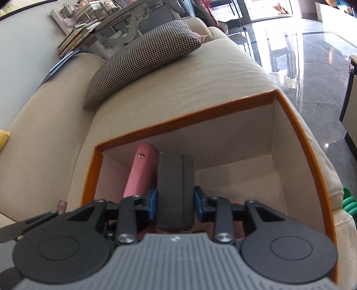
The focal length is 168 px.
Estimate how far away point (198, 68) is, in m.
0.43
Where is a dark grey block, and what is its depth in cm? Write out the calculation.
Position in the image: (175, 185)
Edges: (157, 192), (193, 192)
Size in pixels = 193 − 157 = 36 px
Actual size ≈ 2.8 cm
Depth = focal length × actual size / size in pixels = 168 × 2.8 / 36 = 13.1 cm
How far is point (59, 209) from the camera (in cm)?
35.7
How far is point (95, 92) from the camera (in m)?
0.58
